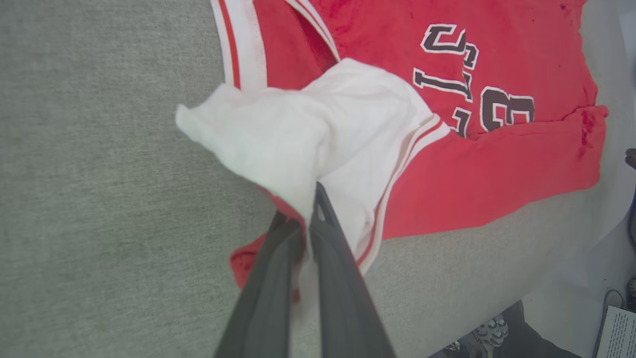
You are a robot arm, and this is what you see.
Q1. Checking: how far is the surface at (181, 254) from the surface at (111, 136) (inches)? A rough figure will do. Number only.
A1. 3

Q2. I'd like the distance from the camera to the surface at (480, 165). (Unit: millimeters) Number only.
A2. 197

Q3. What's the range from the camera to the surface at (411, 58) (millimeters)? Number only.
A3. 181

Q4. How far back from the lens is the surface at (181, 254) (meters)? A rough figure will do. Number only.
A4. 0.13

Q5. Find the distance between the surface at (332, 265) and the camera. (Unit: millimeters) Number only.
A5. 68

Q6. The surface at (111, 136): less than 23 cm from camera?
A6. Yes.

